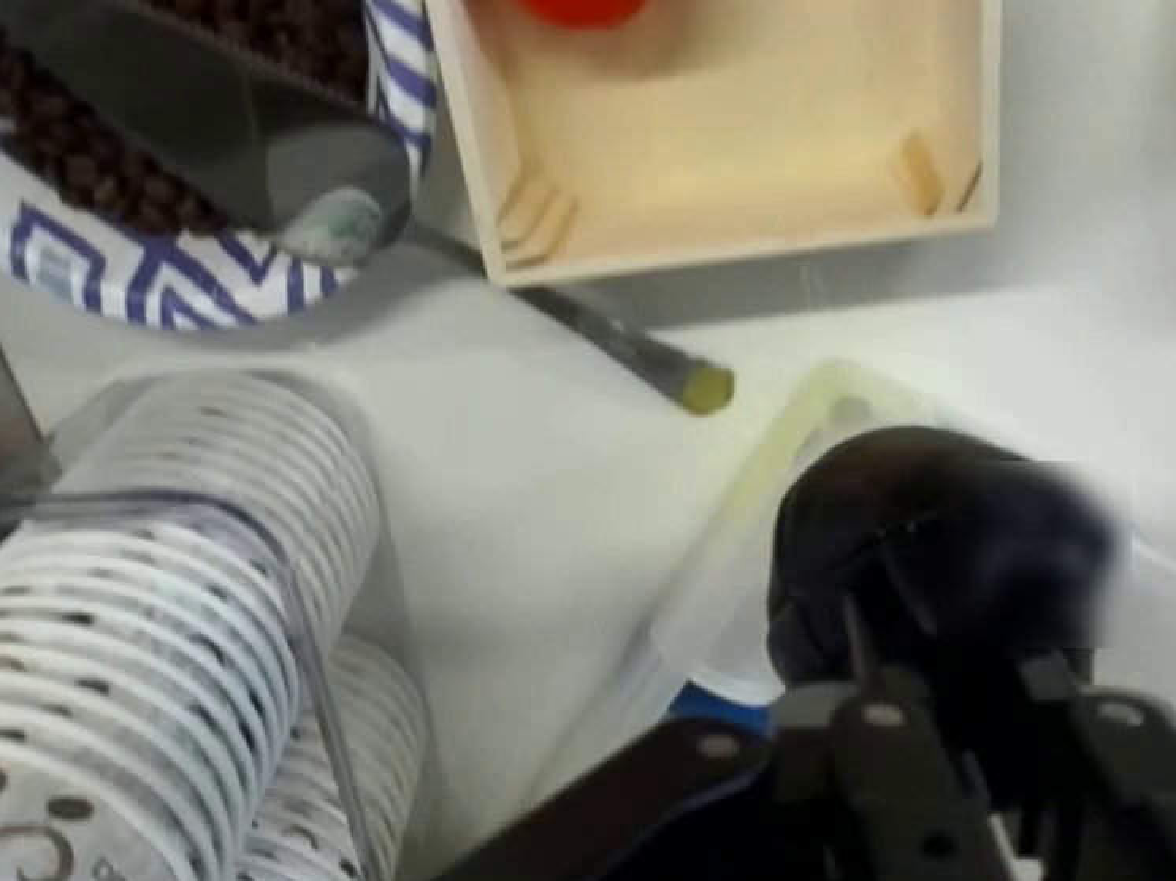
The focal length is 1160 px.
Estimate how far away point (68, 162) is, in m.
0.33
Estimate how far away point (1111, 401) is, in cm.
39.1
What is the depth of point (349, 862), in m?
0.36
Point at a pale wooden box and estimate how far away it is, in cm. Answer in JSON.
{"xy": [753, 125], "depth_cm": 33.7}
